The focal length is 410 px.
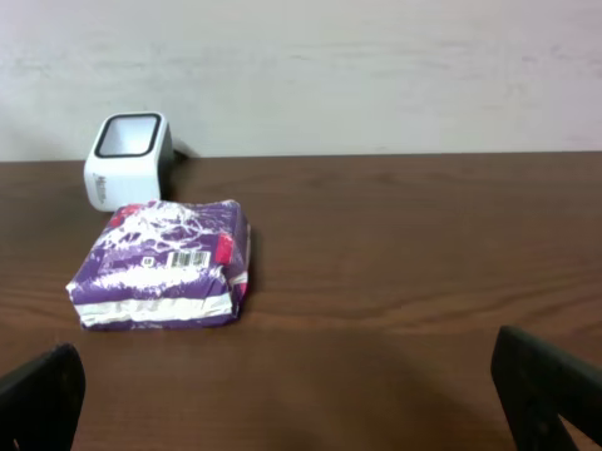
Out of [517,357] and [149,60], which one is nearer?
[517,357]

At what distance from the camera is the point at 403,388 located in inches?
10.88

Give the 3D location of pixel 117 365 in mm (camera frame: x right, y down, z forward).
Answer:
(-136, 104, 293)

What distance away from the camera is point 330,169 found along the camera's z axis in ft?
1.876

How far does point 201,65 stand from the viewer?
1.794ft

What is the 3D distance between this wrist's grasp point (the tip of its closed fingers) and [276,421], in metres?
0.186

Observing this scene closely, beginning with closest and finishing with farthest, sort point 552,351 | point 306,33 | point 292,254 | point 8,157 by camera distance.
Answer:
point 552,351 → point 292,254 → point 306,33 → point 8,157

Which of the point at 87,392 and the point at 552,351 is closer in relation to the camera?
the point at 552,351

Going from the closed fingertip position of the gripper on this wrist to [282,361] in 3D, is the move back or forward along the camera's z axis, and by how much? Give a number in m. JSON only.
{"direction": "forward", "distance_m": 0.202}

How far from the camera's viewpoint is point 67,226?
458 millimetres

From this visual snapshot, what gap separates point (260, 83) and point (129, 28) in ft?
0.609

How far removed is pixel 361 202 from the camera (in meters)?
0.491

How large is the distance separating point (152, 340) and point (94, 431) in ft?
0.252

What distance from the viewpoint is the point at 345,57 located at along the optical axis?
1.774 feet

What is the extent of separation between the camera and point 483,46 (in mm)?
534

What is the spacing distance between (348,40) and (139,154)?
0.302 metres

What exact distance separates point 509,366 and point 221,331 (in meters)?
0.261

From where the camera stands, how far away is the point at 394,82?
0.558 meters

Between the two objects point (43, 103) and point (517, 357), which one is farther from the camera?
point (43, 103)

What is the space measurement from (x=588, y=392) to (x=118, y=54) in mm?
615

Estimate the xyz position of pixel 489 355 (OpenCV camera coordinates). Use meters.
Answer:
(0.136, 0.094, 0.300)

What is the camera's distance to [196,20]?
518 millimetres

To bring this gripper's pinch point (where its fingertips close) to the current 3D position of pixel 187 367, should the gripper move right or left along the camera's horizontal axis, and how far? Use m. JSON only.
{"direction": "left", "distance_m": 0.077}

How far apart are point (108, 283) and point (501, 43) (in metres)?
0.540

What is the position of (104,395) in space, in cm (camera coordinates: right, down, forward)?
(-13.6, 11.8, 27.2)

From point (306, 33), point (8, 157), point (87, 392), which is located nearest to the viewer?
point (87, 392)

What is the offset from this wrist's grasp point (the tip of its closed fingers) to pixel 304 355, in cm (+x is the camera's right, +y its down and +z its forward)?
(0.8, 6.1, 20.6)
